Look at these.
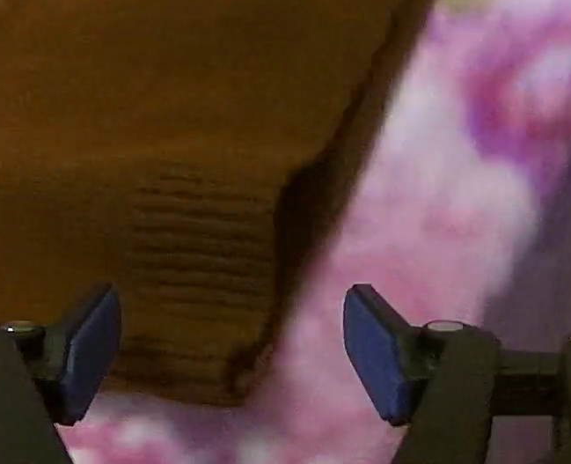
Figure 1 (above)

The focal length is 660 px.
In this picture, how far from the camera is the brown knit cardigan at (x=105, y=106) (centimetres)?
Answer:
roughly 22.1 cm
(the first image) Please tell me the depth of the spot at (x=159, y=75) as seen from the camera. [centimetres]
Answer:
roughly 22.5 cm
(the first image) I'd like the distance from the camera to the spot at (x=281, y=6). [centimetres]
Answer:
roughly 22.8 cm
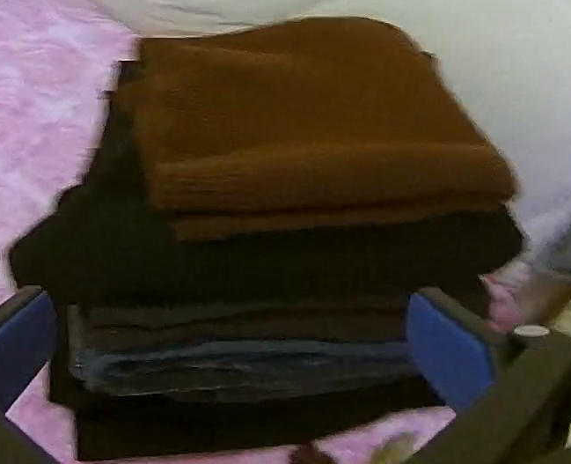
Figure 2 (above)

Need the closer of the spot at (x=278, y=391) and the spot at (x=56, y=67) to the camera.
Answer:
the spot at (x=278, y=391)
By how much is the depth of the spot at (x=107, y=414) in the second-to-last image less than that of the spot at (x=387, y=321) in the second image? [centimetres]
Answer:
29.1 cm
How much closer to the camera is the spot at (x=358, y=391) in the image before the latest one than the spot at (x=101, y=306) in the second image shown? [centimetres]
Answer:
25.4 cm
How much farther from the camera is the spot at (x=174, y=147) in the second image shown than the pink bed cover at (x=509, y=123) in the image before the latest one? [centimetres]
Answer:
25.0 cm
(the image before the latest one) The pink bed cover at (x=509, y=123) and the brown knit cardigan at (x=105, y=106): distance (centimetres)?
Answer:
roughly 13.6 cm
